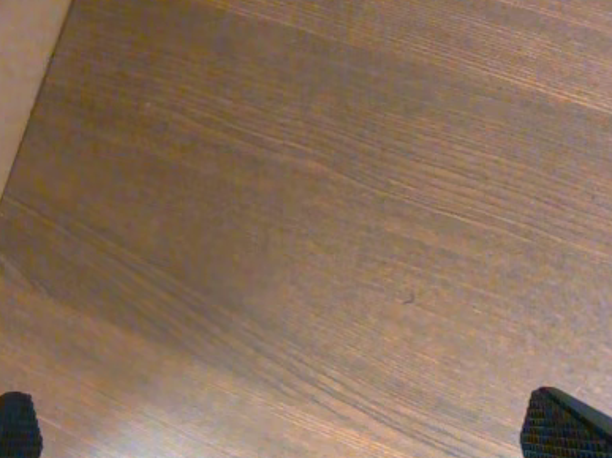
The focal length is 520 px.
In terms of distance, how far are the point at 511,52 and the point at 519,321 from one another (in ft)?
0.650

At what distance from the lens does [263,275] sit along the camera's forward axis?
1.311 feet

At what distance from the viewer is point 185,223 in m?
0.414

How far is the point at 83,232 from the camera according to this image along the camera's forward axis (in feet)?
1.400

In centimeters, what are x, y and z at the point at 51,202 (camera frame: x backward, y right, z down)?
(-43.4, -22.0, -2.2)

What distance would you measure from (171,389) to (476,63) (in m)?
0.344

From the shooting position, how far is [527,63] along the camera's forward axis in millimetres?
386

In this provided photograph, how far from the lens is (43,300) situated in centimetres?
42.6

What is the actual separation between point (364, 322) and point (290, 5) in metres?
0.260

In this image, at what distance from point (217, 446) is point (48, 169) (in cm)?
27.3

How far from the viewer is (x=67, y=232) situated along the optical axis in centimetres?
42.9

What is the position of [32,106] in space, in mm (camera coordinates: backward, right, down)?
(-445, -243, -109)

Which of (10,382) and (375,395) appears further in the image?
(10,382)

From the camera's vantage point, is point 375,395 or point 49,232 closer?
point 375,395

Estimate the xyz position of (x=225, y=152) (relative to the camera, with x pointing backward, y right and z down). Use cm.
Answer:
(-41.4, -6.6, -6.2)

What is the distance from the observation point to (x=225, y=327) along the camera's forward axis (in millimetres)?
400

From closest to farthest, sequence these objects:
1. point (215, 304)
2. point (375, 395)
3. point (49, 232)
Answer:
point (375, 395) → point (215, 304) → point (49, 232)

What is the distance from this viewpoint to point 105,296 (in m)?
0.418

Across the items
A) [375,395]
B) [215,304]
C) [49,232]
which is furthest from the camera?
[49,232]

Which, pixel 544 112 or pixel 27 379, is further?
pixel 27 379

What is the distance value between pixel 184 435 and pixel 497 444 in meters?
0.233

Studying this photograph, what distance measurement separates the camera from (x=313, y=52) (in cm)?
41.1

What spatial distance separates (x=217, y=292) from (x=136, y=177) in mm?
119
